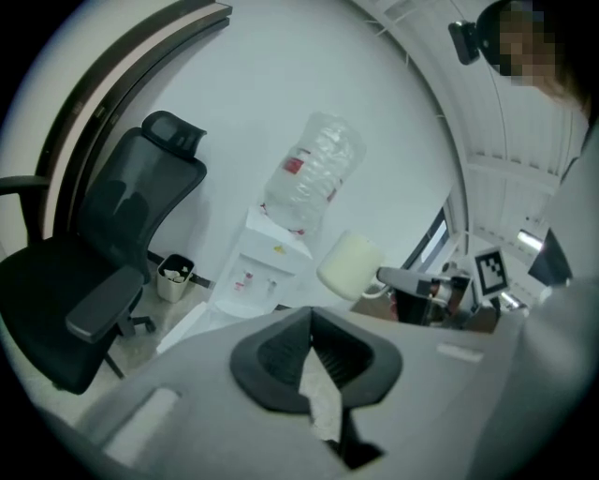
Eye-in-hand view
Which one is farther, camera-wise: pixel <400, 197> or pixel <343, 145>?
Of pixel <400, 197> and pixel <343, 145>, the one with the larger depth is pixel <400, 197>.
What's the camera's distance to pixel <253, 167> in m?
Pixel <253, 167> appears at a camera distance of 0.734 meters.
Give an estimate of the distance between pixel <203, 293> and pixel <253, 167>. [m]
Straight-line distance, pixel <203, 293> to pixel <253, 167>: 0.965 meters.
Estimate the distance from the camera to pixel <246, 150>. [m]
From the lens, pixel <246, 150> is about 0.685 meters away.
For this image, determine the depth of pixel <378, 255>. [m]
The camera sees pixel <378, 255> at a depth of 0.199 meters.
